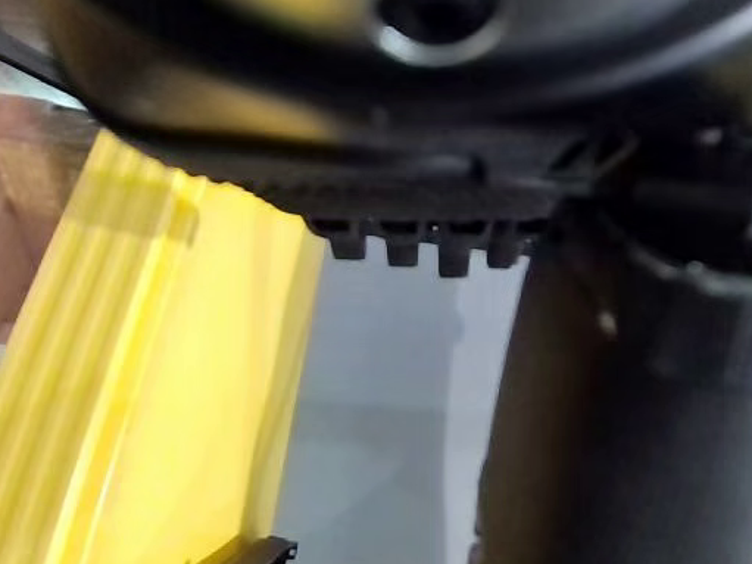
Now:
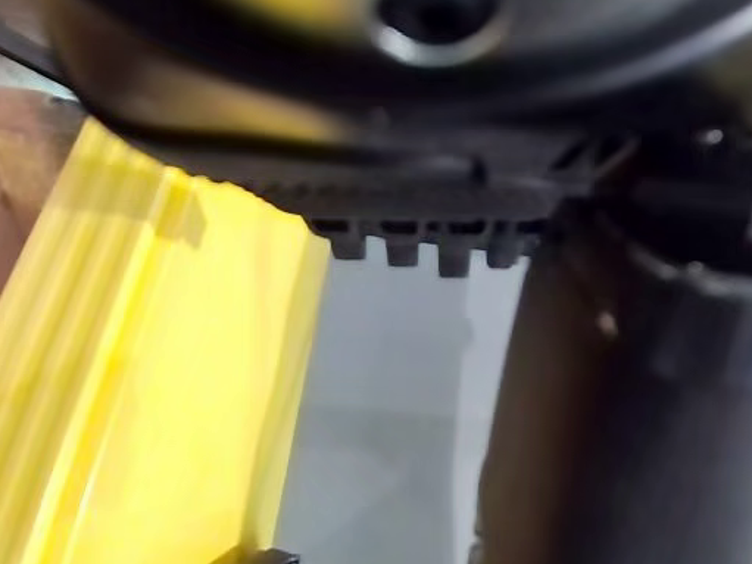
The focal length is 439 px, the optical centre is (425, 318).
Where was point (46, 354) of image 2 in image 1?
[64, 366]
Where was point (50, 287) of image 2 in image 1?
[66, 304]
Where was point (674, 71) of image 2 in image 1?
on the gripper
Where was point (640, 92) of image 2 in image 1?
on the gripper
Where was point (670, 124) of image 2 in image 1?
on the gripper
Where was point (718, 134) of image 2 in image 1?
on the gripper
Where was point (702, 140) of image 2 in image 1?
on the gripper
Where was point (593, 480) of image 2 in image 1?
on the gripper
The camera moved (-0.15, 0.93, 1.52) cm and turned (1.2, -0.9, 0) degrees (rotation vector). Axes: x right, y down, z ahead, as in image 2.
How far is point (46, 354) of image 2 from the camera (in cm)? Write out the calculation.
In image 1: (64, 366)
Lens distortion: small
Corrected for the turn = (64, 366) rotated by (-1.2, 0.9, 0) degrees = (75, 375)
Shift in x = 75 - 46 = 29 px
Pixels from centre = 75 - 425 = -350 px
Depth = (focal length * move right - pixels from centre * move ahead) / shift = (439 * (-0.15) - (-350) * 1.52) / 29 = (-65.85 - (-532)) / 29 = 466.15 / 29 = 16.1 cm
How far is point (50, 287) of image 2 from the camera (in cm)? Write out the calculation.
In image 1: (66, 304)
Lens distortion: small
Corrected for the turn = (66, 304) rotated by (-1.2, 0.9, 0) degrees = (78, 313)
Shift in x = 78 - 50 = 28 px
Pixels from centre = 78 - 425 = -347 px
Depth = (focal length * move right - pixels from centre * move ahead) / shift = (439 * (-0.15) - (-347) * 1.52) / 28 = (-65.85 - (-527.44)) / 28 = 461.59 / 28 = 16.5 cm
